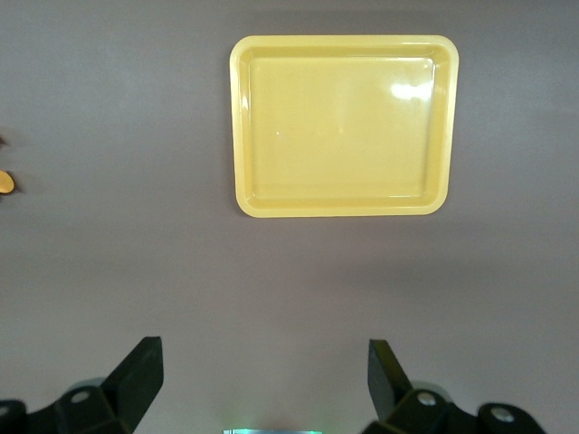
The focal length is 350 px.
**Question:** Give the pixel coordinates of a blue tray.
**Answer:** I can't tell, because I don't see any blue tray.

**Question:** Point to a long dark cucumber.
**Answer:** The camera can't see the long dark cucumber from here.

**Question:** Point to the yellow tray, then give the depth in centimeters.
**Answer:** (344, 127), 55.0 cm

